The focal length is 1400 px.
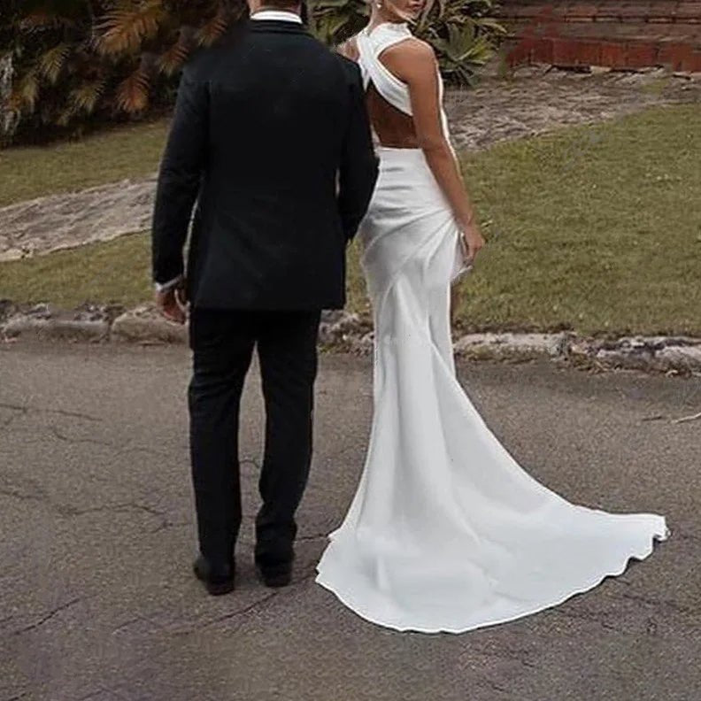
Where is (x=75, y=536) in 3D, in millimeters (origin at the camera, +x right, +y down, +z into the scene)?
(-937, 635, 4766)

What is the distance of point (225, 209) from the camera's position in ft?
12.6

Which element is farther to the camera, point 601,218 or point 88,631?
point 601,218

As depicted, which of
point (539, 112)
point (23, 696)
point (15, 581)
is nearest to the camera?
point (23, 696)

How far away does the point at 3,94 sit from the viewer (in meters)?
12.6

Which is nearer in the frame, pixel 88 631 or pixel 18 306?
pixel 88 631

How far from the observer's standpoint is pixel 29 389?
662 centimetres

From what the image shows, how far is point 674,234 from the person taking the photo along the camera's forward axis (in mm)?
7645

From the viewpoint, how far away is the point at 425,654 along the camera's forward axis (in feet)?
12.6

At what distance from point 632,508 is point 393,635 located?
1174 mm

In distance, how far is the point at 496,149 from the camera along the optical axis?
9.96 m

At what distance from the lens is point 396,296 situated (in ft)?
14.4

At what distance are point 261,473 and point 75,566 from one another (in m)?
0.72

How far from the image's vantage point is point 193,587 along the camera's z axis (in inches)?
171

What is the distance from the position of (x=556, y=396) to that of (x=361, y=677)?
253cm

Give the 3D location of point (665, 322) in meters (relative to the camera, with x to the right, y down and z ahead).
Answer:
(1.47, -0.13, 6.51)

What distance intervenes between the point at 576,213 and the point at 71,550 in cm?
443

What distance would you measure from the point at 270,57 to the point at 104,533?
1.87 metres

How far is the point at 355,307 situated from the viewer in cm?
714

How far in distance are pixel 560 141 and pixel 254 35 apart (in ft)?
21.1

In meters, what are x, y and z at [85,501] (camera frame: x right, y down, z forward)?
(-0.96, 0.55, 5.09)

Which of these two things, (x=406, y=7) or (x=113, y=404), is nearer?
(x=406, y=7)

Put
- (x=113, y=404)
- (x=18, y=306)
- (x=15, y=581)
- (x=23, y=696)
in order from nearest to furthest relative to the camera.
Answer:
(x=23, y=696), (x=15, y=581), (x=113, y=404), (x=18, y=306)
